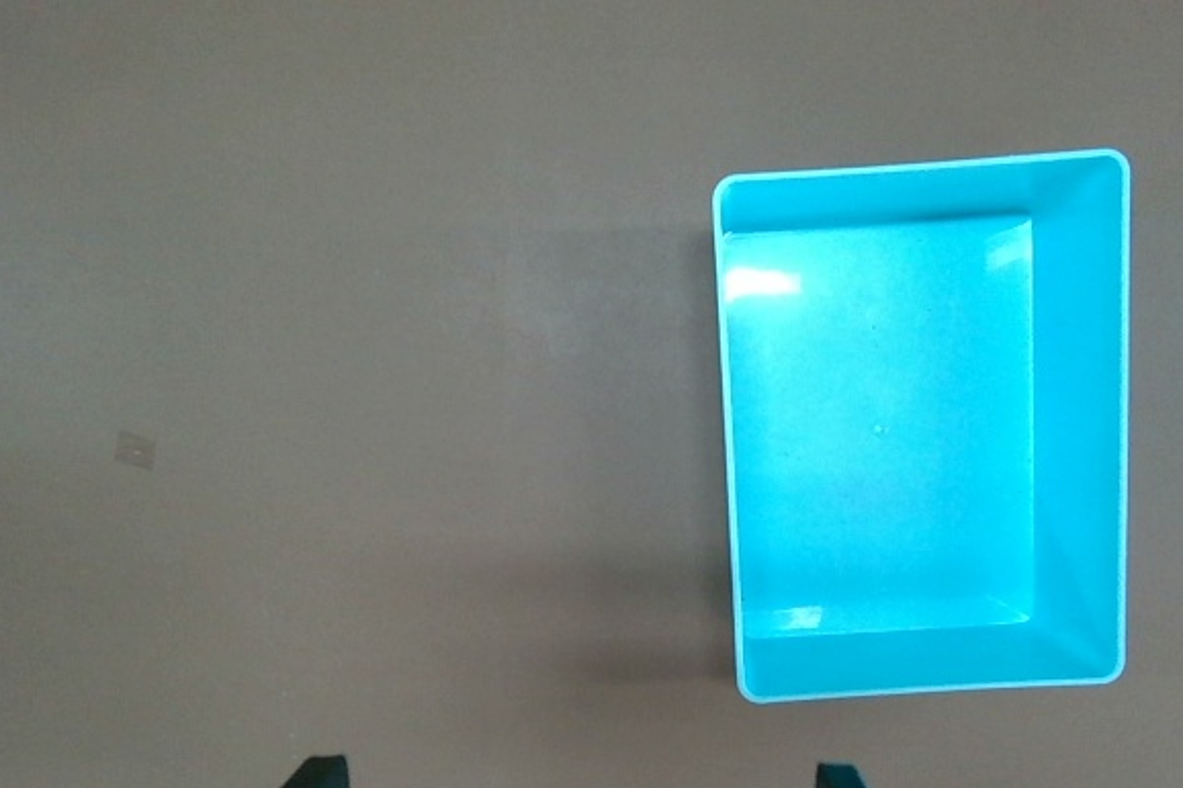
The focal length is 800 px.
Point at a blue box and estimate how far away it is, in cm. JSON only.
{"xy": [926, 316], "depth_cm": 56.3}
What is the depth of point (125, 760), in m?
0.621
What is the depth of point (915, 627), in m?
0.590
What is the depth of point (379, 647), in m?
0.604
